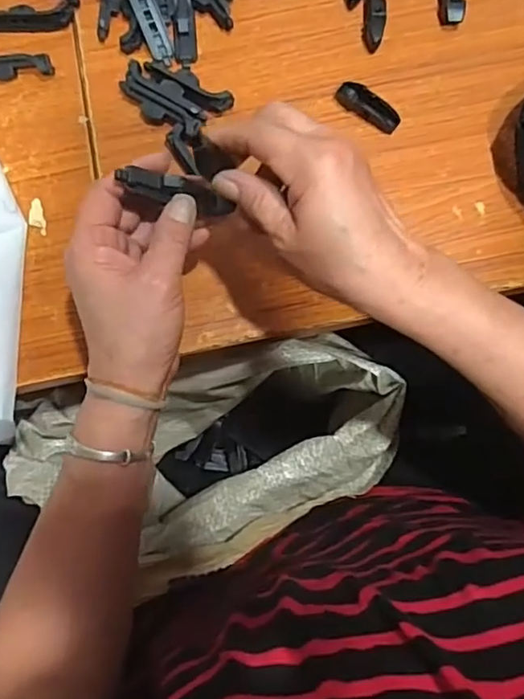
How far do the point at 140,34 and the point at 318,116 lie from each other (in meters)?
0.156

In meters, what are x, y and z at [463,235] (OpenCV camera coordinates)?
(0.149, -0.085, 0.424)

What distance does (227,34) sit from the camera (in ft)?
1.479

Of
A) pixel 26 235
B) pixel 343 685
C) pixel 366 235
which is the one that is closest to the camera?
pixel 343 685

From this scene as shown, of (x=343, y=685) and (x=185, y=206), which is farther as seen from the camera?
(x=185, y=206)

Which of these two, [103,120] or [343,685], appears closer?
[343,685]

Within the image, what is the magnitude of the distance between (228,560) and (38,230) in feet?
0.992

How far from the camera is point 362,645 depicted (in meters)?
0.274

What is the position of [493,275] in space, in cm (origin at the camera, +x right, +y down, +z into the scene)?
(16.6, -5.4, 41.7)

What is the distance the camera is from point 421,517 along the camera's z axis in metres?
0.388

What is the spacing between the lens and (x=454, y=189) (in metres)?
0.428

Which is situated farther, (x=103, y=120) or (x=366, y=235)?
(x=103, y=120)

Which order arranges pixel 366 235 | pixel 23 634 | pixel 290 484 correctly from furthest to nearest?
pixel 290 484, pixel 23 634, pixel 366 235

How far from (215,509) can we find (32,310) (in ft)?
0.711

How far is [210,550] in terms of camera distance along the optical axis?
46.7 cm

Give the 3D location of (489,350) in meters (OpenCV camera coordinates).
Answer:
(0.117, 0.000, 0.302)

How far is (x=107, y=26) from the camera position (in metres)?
0.444

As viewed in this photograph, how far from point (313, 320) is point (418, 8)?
0.275m

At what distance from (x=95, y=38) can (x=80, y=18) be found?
2.2 cm

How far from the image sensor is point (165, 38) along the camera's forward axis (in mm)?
438

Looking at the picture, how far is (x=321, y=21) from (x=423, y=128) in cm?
12.5

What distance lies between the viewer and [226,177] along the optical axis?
31.7cm

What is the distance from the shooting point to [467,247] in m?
0.422
